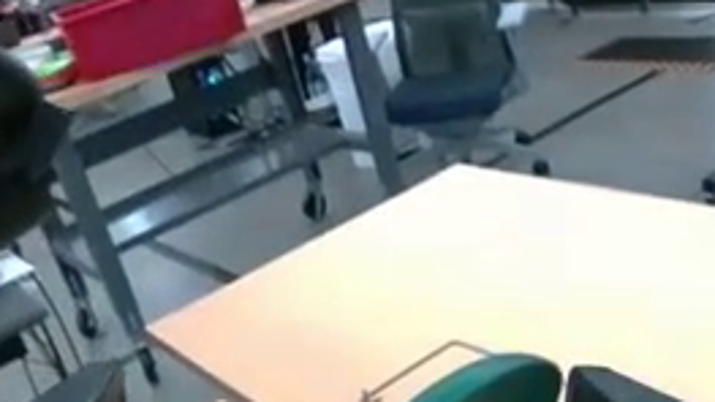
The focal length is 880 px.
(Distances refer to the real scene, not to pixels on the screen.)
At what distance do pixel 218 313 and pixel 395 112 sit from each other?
2.204 meters

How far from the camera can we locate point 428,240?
4.893ft

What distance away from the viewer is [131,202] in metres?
3.311

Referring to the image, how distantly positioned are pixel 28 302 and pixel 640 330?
79.7cm

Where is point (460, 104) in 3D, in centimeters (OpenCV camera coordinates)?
(39.1, -36.9, 351.6)

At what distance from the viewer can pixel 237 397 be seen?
3.874ft

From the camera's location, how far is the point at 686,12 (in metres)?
5.146

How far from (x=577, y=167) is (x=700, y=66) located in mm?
1160

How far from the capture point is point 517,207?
154.1 cm

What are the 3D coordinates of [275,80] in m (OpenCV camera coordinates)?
(-0.352, -0.504, 3.746)

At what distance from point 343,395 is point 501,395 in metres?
0.464

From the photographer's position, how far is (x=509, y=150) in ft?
12.828

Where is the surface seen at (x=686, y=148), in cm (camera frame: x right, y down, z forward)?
(122.9, -19.2, 347.3)

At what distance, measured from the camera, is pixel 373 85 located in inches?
133.13

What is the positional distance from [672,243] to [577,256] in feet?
0.429

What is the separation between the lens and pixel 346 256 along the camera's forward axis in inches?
59.30

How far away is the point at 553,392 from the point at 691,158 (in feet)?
9.529

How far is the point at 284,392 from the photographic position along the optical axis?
3.758 ft
